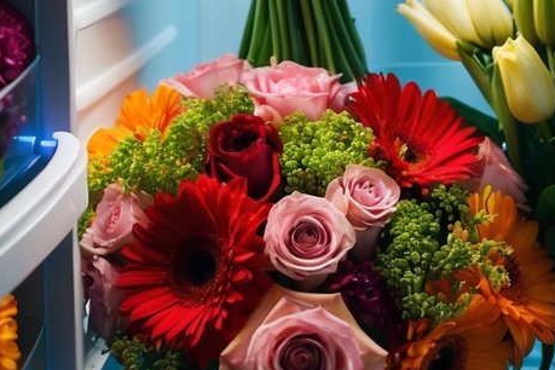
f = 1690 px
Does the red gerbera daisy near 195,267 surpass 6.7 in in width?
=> Nope
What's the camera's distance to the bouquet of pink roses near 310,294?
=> ~38.0 in
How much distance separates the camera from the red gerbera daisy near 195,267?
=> ~39.0 in
